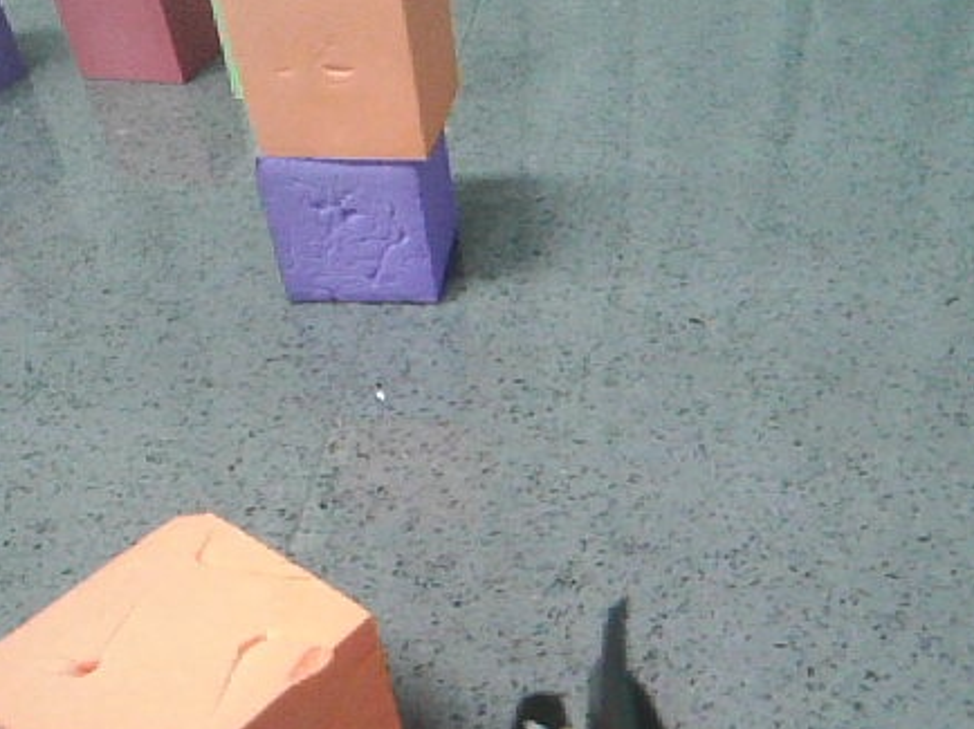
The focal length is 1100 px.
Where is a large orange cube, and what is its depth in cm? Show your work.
Position in the image: (340, 48)
Edges: (234, 59), (454, 59)
Size in pixels = 454 - 234 = 220 px
Real size ≈ 7.5 cm
Depth = focal length × real size / size in pixels = 1100 × 7.5 / 220 = 37.5 cm
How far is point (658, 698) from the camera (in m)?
0.287
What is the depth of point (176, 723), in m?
0.217
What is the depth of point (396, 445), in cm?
36.6
